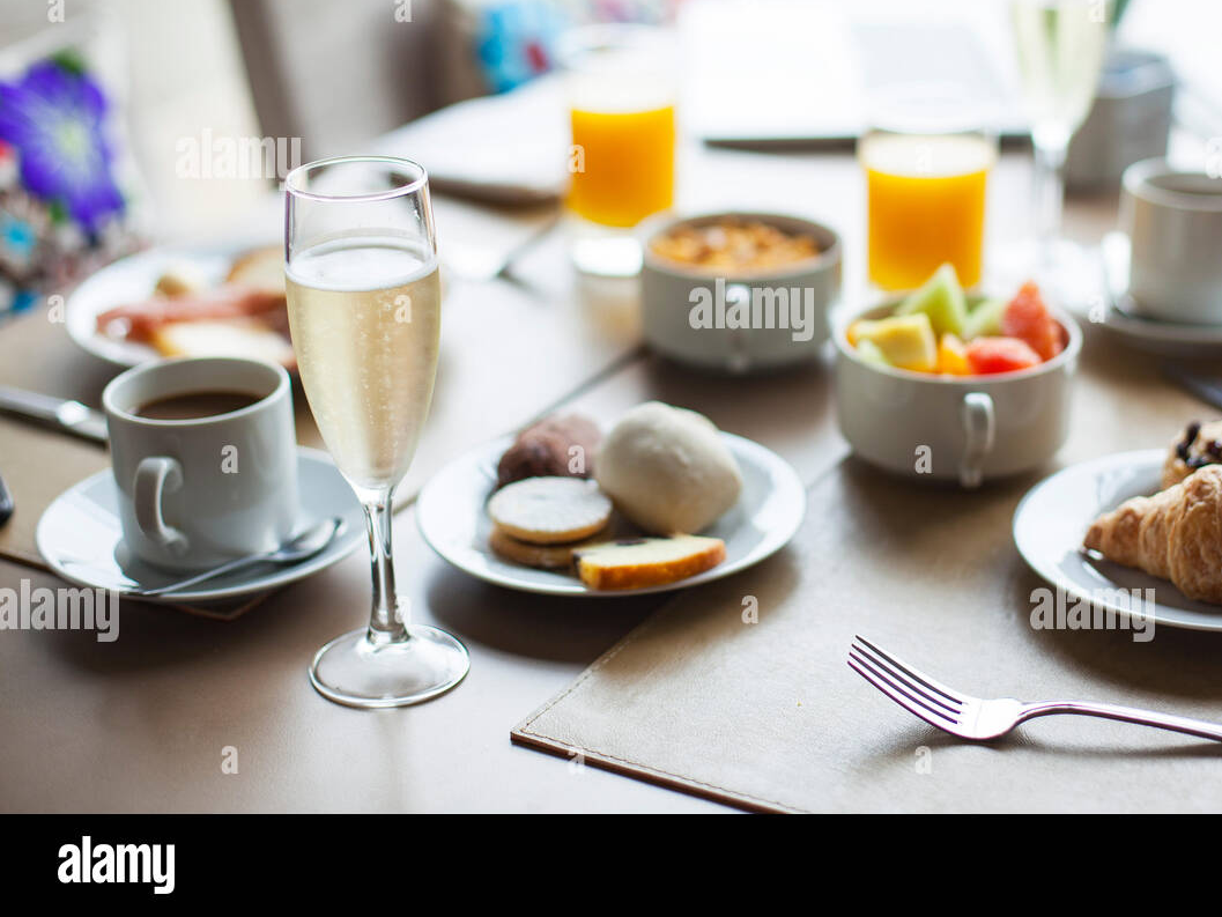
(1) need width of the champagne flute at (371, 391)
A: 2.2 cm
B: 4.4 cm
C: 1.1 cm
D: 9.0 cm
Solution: B
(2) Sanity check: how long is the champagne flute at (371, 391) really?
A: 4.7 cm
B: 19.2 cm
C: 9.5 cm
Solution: B
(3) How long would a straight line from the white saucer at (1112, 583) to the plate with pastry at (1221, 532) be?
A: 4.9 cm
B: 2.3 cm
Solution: A
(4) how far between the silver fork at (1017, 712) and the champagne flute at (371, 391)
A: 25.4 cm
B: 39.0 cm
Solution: A
